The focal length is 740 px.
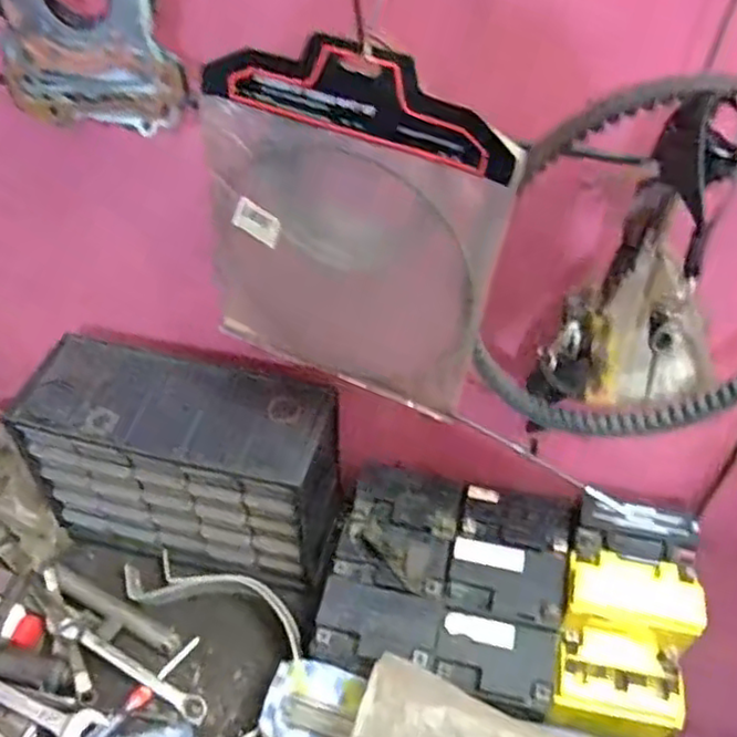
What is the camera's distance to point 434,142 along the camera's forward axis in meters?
0.444

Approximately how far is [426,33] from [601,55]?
0.124m

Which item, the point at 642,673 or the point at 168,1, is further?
the point at 642,673

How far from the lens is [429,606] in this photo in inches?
26.99

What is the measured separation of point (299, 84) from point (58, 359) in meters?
0.417

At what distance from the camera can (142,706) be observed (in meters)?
0.705

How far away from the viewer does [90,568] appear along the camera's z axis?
2.605ft

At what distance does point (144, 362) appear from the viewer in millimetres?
721

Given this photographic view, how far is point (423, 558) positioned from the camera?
2.344 ft

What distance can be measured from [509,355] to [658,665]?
0.315m

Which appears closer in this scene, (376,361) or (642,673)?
(376,361)

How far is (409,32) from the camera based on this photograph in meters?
0.505

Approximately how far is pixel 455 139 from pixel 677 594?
0.472m

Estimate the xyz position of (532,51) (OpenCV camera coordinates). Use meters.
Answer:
(0.115, -0.221, 0.515)

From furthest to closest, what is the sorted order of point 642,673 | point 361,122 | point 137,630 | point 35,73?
point 137,630 → point 642,673 → point 35,73 → point 361,122

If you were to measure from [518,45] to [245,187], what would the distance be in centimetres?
21.5

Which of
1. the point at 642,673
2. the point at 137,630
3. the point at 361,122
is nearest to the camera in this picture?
the point at 361,122

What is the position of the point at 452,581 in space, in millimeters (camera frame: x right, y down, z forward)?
(80, 204, 706)

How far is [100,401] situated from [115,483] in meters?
0.085

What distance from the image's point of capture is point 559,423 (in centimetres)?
58.6

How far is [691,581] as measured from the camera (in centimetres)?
68.0

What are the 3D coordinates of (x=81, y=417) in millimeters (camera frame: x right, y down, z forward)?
(-274, 47, 703)

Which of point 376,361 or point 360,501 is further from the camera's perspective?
point 360,501
